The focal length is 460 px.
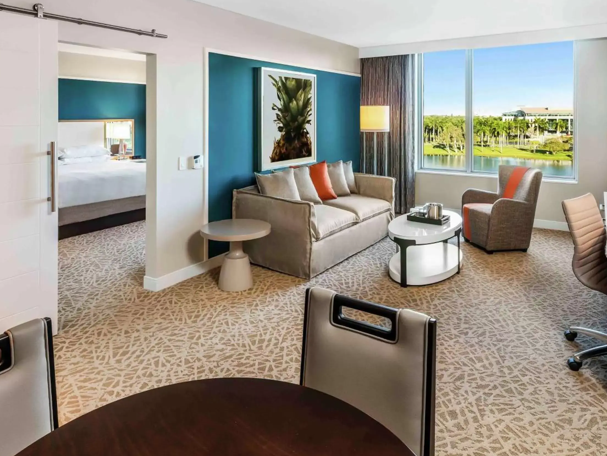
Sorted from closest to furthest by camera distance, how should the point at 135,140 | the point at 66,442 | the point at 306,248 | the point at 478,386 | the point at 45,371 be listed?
the point at 66,442
the point at 45,371
the point at 478,386
the point at 306,248
the point at 135,140

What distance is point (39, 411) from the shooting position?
4.30 feet

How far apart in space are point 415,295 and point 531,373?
136cm

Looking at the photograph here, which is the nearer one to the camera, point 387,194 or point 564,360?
point 564,360

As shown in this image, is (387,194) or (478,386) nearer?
(478,386)

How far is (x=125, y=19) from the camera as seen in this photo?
12.2ft

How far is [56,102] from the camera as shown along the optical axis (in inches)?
126

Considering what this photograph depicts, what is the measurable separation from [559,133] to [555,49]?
1.08m

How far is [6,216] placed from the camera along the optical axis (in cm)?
303

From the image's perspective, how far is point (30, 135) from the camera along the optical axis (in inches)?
122

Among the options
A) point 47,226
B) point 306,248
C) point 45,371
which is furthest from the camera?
point 306,248

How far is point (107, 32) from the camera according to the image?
3.56 metres

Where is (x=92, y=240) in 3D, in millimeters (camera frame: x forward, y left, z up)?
(6048, 2621, -160)

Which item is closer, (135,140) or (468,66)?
(468,66)

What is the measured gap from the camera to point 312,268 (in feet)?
14.4

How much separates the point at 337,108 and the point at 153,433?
594 centimetres

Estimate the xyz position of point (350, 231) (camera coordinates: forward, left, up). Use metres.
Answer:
(4.91, -0.51, -0.04)

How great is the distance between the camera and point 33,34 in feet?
10.0

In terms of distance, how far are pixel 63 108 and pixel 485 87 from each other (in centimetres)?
695

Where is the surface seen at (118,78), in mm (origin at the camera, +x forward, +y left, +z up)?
(9042, 3435, 2795)

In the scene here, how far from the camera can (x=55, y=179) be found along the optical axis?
10.6 feet

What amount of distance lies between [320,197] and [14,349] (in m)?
4.47

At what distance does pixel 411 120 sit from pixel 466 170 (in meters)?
1.10
